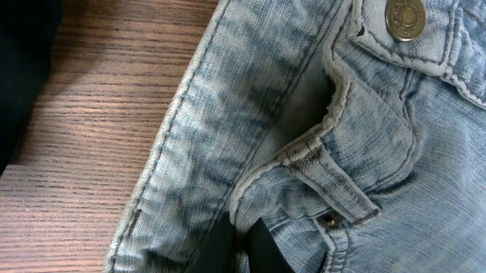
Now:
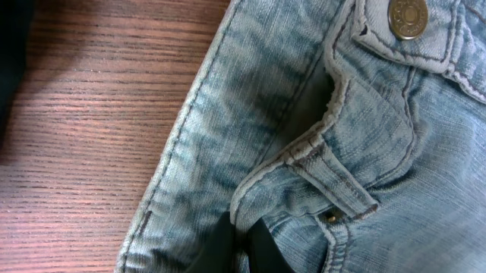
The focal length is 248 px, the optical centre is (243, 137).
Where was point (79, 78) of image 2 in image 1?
[98, 81]
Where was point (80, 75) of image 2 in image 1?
[100, 78]
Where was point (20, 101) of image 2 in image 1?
[42, 102]
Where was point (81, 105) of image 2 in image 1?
[100, 106]
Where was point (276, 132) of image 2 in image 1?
moved
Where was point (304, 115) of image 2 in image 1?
moved
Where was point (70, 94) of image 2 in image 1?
[89, 96]
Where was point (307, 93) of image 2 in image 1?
moved
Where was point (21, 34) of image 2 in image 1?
[45, 38]
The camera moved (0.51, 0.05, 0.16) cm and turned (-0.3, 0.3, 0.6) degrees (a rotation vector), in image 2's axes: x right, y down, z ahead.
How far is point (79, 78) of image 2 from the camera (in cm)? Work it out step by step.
Same point in image 1: (98, 81)
Lens distortion: small
With the camera's turn undone = (98, 81) rotated by (0.3, -0.3, -0.6) degrees = (95, 81)
Disparity in x = 95 - 79 = 16 px
Pixels from centre = 95 - 243 = -148 px
Depth = (focal length × move right - pixels from centre × move ahead) / disparity = (248 × 0.51 - (-148) × 0.16) / 16 = (126.48 - (-23.68)) / 16 = 150.16 / 16 = 9.4 cm
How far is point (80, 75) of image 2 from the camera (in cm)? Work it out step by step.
Same point in image 1: (100, 78)
Lens distortion: small
With the camera's turn undone = (100, 78) rotated by (0.3, -0.3, -0.6) degrees = (97, 78)
Disparity in x = 97 - 80 = 17 px
Pixels from centre = 97 - 243 = -146 px
Depth = (focal length × move right - pixels from centre × move ahead) / disparity = (248 × 0.51 - (-146) × 0.16) / 17 = (126.48 - (-23.36)) / 17 = 149.84 / 17 = 8.8 cm
